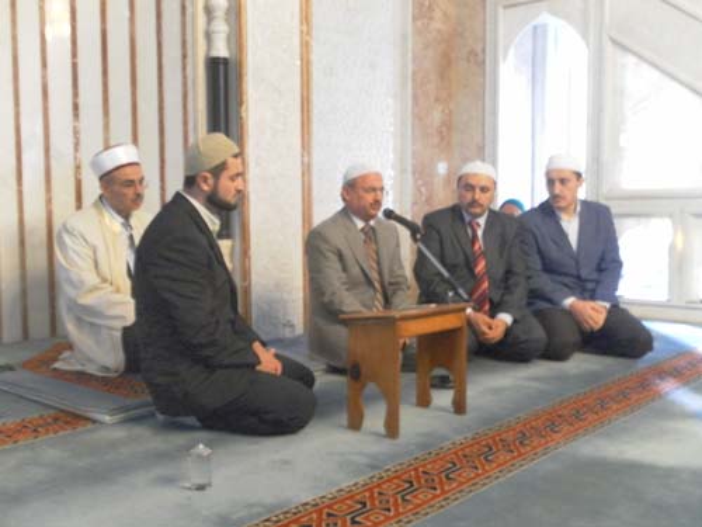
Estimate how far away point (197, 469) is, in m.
1.941
